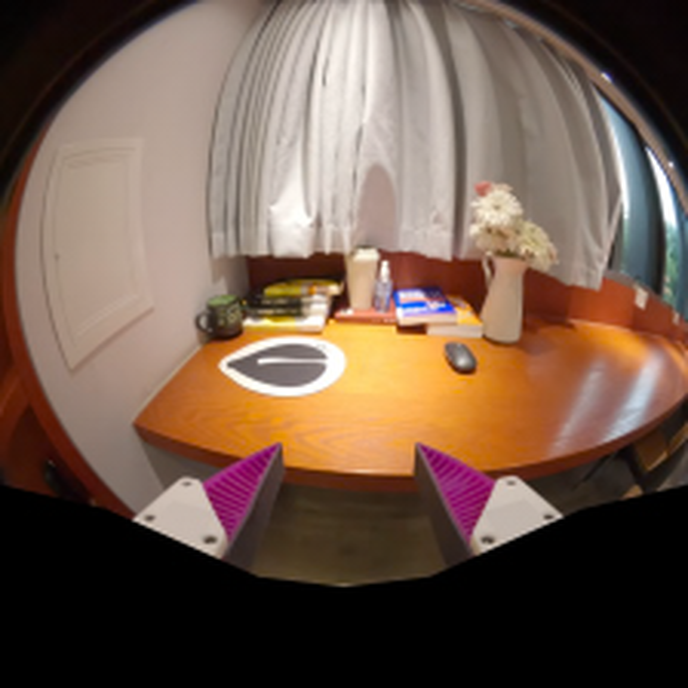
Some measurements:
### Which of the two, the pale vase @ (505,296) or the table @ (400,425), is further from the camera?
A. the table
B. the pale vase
B

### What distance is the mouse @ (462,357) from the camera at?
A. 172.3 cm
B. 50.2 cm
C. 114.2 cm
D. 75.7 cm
B

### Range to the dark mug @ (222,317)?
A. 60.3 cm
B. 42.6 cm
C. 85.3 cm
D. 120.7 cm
A

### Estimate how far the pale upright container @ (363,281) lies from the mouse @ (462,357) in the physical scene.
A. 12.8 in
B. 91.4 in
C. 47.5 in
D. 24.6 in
A

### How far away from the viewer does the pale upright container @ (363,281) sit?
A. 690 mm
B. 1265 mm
A

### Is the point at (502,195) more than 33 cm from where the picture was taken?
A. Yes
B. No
A

